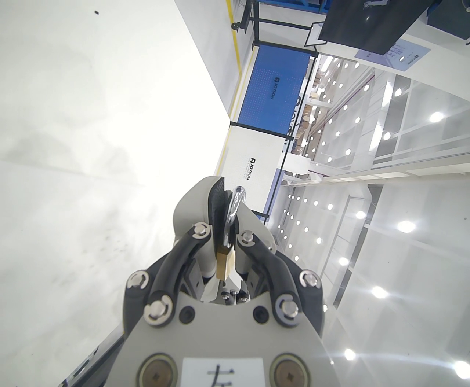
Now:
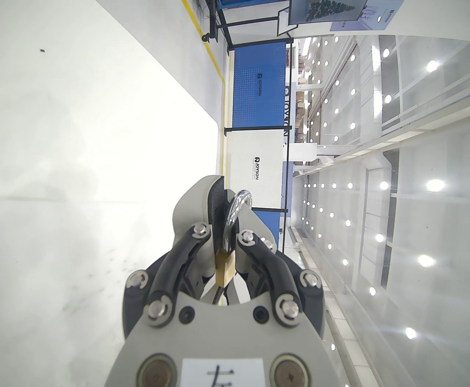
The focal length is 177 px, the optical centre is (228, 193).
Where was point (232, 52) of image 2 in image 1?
[257, 48]
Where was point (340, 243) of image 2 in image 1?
[307, 257]
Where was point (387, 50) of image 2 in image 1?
[399, 90]
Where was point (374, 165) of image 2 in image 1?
[357, 193]
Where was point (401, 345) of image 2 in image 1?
[338, 363]
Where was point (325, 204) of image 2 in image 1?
[303, 218]
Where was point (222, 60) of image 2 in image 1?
[245, 52]
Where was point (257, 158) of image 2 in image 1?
[253, 159]
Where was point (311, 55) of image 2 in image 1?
[329, 73]
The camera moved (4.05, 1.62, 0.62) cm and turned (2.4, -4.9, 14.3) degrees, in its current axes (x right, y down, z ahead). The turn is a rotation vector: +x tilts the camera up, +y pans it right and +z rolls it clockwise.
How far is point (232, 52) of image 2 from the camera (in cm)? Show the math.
Match in image 1: (257, 48)
Lens distortion: too large to triangulate
Depth ~ 301.5 cm
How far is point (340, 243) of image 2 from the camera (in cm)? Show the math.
Match in image 1: (307, 257)
Lens distortion: small
Without the rotation = (307, 257) rotated by (-2.4, 4.9, -14.3) degrees = (343, 244)
Shift in x = 343 - 340 = 3 px, too small to triangulate
Depth ~ 512.3 cm
